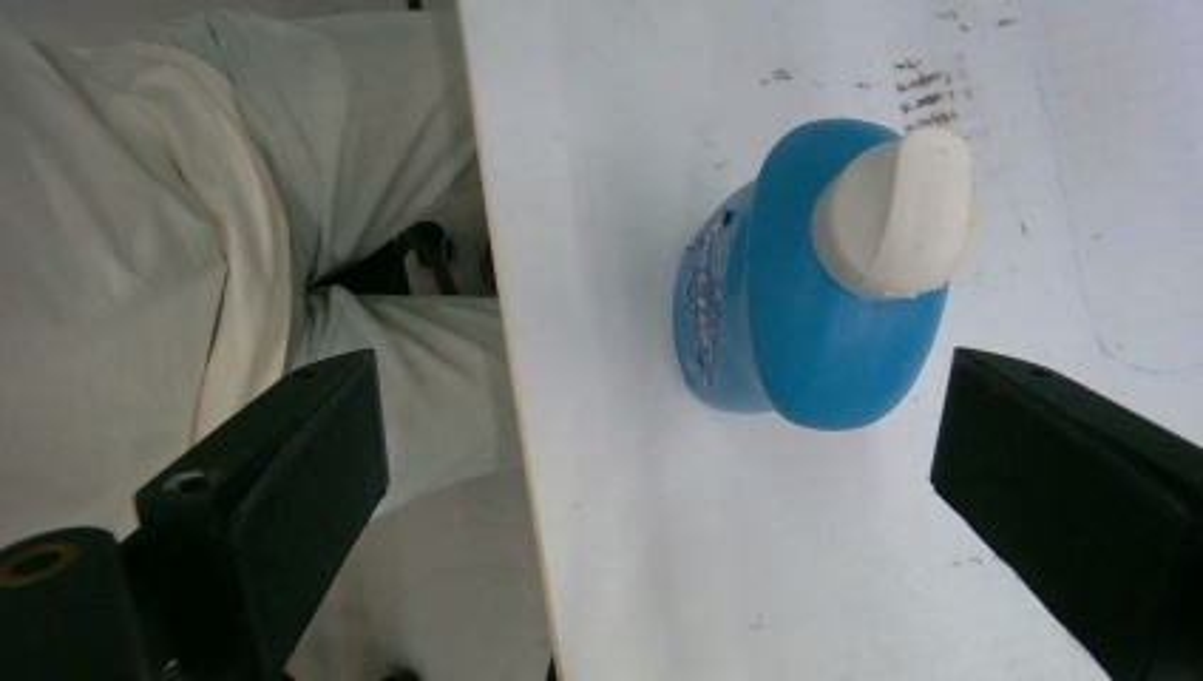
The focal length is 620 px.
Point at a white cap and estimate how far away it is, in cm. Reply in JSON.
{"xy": [895, 205], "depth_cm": 12.3}
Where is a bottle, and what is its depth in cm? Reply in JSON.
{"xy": [824, 253], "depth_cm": 14.2}
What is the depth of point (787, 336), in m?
0.157
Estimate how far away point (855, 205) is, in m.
0.129
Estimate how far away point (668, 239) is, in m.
0.327
